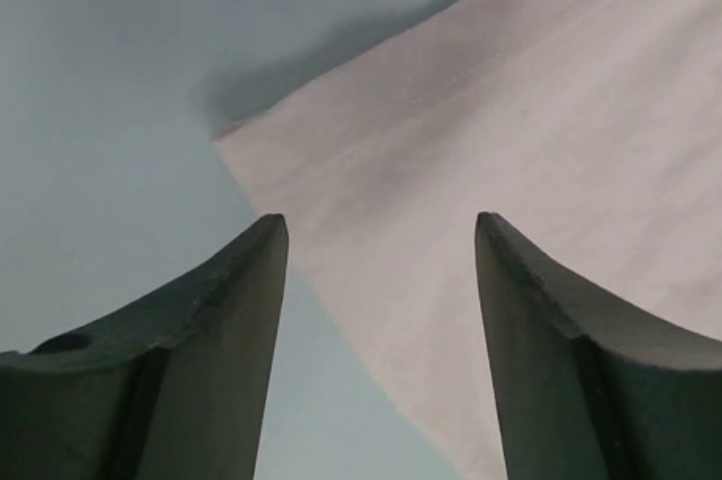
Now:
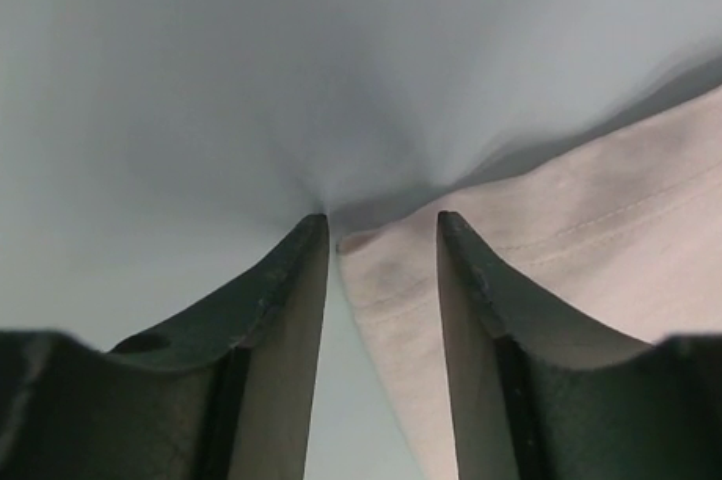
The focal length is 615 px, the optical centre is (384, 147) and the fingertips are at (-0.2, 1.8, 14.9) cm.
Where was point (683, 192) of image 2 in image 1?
[518, 51]
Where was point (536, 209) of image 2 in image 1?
[388, 83]
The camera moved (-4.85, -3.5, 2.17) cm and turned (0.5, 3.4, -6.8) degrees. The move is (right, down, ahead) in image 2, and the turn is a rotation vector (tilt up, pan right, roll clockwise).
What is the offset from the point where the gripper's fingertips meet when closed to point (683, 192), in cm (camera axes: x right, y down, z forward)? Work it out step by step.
Match in image 1: (518, 51)
Lens distortion: small
With the camera's turn undone = (518, 51) rotated by (-0.5, -3.4, 6.8) degrees = (490, 72)
Parallax in x = 490 - 683 = -193 px
Pixels from centre = 490 - 384 = 106 px
Depth = (focal length × move right - pixels from centre × move ahead) / parallax = (615 × (-4.85) - 106 × 2.17) / (-193) = (-2982.75 - 230.02) / (-193) = -3212.77 / (-193) = 16.6 cm
Right of the camera = (x - centre x) × depth / focal length = (683 - 384) × 16.6 / 615 = 8.1 cm
Down from the camera = (y - centre y) × depth / focal length = (192 - 147) × 16.6 / 615 = 1.2 cm
Offset = (right, down, depth) - fingertips = (8.1, 1.2, 16.6) - (-0.2, 1.8, 14.9) = (8.3, -0.6, 1.7) cm
Between the fingers? no
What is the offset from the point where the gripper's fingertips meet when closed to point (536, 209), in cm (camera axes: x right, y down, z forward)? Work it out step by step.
Match in image 1: (388, 83)
Lens distortion: small
With the camera's turn undone = (388, 83) rotated by (-0.5, -3.4, 6.8) degrees = (359, 87)
Parallax in x = 359 - 536 = -177 px
Pixels from centre = 359 - 384 = -25 px
Depth = (focal length × move right - pixels from centre × move ahead) / parallax = (615 × (-4.85) - (-25) × 2.17) / (-177) = (-2982.75 - (-54.25)) / (-177) = -2928.5 / (-177) = 16.5 cm
Right of the camera = (x - centre x) × depth / focal length = (536 - 384) × 16.5 / 615 = 4.1 cm
Down from the camera = (y - centre y) × depth / focal length = (209 - 147) × 16.5 / 615 = 1.7 cm
Offset = (right, down, depth) - fingertips = (4.1, 1.7, 16.5) - (-0.2, 1.8, 14.9) = (4.3, -0.1, 1.6) cm
Between the fingers? maybe
